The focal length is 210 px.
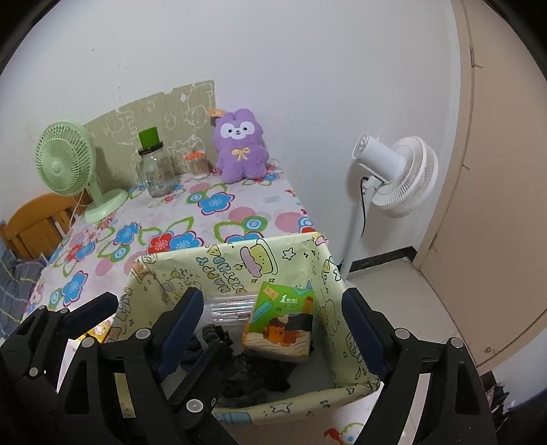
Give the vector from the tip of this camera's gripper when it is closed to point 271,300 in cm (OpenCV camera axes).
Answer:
(-0.1, 2.5, 6.1)

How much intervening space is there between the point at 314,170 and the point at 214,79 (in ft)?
1.504

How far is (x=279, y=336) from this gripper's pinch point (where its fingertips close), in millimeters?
61

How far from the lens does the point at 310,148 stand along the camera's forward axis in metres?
0.663

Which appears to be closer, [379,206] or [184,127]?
[184,127]

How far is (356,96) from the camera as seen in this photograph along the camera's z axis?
559 mm

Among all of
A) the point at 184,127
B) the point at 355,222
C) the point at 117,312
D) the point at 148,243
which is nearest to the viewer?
the point at 117,312

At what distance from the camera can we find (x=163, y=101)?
1.554ft

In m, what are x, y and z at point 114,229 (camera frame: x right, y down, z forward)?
(-0.391, -0.012, 0.415)

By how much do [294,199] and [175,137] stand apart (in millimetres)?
426

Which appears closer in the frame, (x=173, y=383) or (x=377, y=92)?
(x=173, y=383)

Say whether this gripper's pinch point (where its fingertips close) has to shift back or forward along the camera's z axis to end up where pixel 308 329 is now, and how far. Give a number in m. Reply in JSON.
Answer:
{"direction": "forward", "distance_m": 0.037}

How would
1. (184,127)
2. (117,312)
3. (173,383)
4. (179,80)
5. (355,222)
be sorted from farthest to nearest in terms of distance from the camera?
(355,222), (184,127), (179,80), (173,383), (117,312)

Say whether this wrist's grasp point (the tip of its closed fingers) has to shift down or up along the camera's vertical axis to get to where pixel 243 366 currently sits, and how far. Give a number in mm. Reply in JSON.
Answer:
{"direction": "down", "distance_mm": 68}

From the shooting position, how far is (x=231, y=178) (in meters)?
0.515

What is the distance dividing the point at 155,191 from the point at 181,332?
1.716 feet

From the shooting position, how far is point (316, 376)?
165mm

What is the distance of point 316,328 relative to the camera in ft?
0.641

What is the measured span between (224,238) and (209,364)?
0.288m

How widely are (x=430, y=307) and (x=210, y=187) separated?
4.173 feet

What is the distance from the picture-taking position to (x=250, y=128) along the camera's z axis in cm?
51.0

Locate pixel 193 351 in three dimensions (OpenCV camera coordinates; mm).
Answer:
(-74, 111, 168)

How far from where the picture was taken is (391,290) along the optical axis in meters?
1.054

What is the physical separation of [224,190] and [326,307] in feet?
1.343

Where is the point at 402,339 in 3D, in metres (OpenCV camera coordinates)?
(0.053, 0.043, 0.066)

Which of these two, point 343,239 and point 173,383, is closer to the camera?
point 173,383

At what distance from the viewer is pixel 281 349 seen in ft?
0.502
